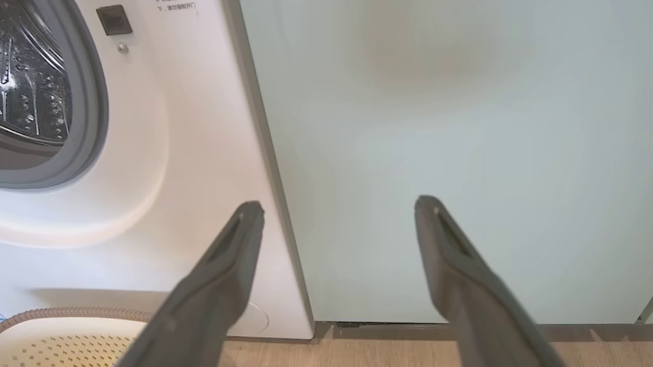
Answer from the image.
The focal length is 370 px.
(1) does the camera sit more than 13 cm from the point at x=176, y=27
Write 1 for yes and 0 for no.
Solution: 1
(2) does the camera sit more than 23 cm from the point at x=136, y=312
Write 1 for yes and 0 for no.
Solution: 1
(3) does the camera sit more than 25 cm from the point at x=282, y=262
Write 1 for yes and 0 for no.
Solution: 1
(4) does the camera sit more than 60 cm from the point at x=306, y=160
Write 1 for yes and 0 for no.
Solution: 0
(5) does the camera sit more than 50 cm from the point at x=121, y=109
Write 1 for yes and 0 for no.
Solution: 0
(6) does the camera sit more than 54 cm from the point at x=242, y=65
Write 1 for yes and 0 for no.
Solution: 0
